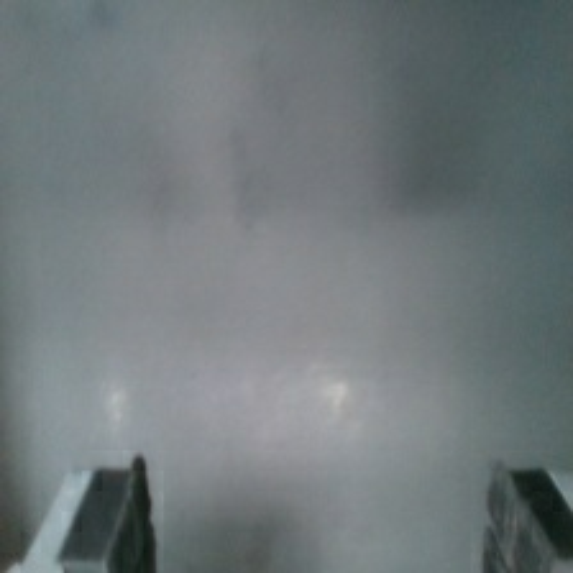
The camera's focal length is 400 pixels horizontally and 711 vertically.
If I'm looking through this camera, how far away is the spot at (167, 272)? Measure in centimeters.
11.1cm
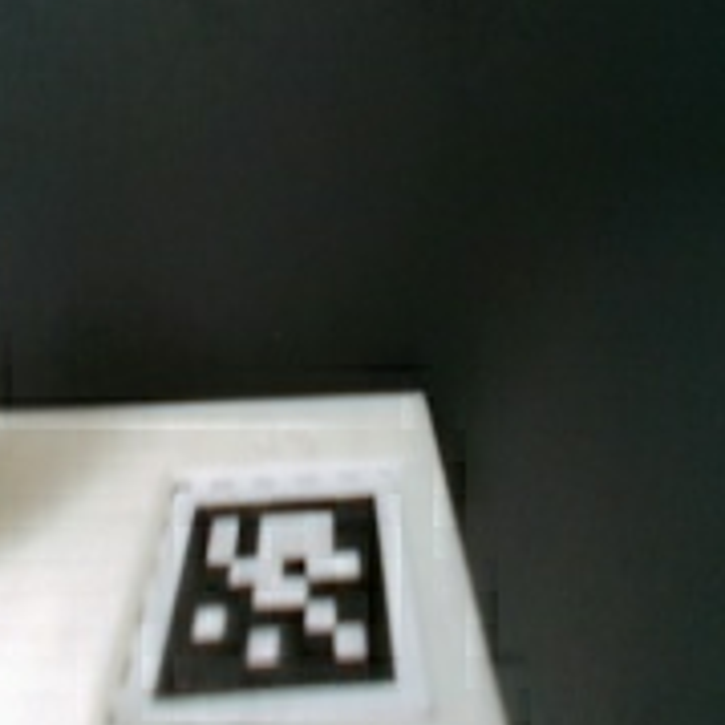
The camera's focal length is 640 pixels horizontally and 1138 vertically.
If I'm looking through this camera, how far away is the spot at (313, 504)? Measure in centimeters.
7.2cm
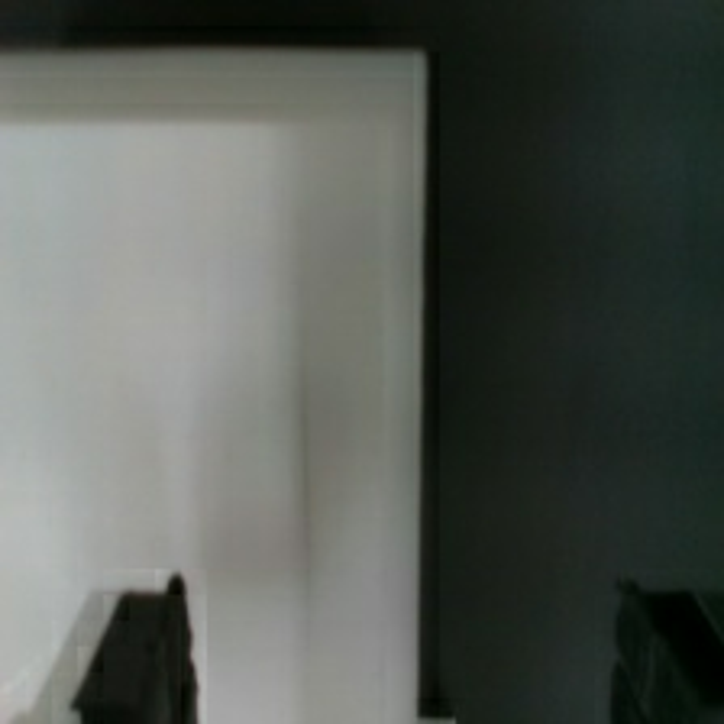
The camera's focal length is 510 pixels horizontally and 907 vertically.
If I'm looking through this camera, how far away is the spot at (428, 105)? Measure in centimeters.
17.5cm
